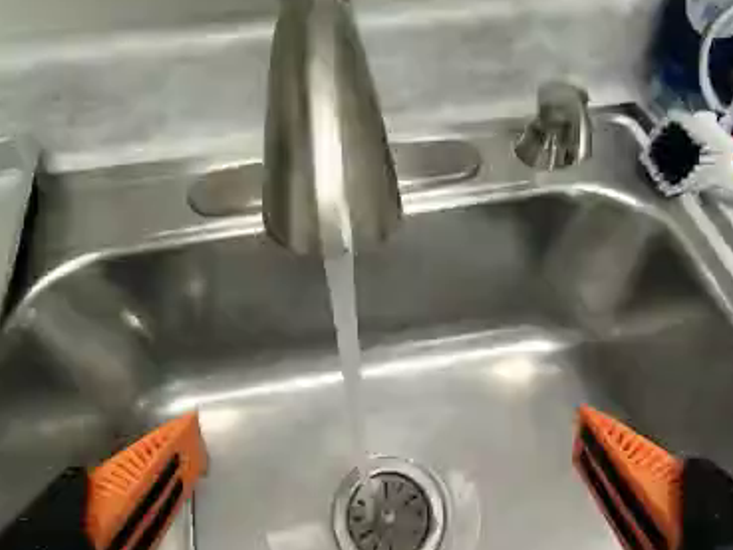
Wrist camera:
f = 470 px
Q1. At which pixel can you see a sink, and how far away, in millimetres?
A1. column 585, row 332, 504 mm

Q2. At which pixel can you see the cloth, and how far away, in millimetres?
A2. not in frame

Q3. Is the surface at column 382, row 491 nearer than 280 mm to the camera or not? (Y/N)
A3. N

